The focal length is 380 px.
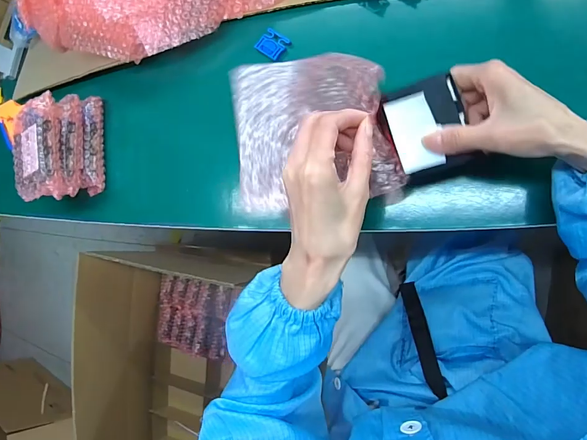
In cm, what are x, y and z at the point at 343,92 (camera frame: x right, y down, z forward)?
(4.4, -10.8, 31.2)

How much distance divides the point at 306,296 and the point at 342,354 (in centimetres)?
29.6

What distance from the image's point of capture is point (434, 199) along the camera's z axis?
340 millimetres

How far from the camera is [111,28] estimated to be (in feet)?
1.284

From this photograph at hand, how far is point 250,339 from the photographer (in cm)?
31.4

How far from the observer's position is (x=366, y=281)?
596 millimetres

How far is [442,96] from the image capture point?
10.56 inches

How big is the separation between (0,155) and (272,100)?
0.598m

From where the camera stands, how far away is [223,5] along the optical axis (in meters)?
0.395

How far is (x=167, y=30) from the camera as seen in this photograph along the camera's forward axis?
39.1 centimetres

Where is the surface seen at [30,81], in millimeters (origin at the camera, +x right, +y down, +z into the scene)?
(-472, -240, 535)

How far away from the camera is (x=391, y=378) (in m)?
0.484

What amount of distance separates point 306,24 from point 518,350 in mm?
491

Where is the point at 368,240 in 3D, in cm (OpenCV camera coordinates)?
(12.6, 3.6, 63.6)

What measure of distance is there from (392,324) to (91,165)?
0.486 meters

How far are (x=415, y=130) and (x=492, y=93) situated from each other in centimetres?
6.9

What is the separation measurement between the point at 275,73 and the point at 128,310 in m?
0.740

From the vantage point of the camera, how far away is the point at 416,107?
277 millimetres
